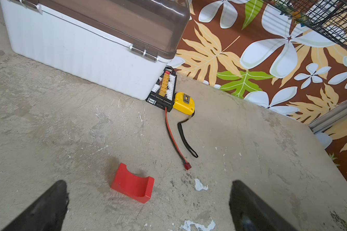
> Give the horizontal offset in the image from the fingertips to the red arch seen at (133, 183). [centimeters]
left: 2.3
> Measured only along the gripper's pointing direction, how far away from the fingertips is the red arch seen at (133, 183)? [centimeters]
13.0
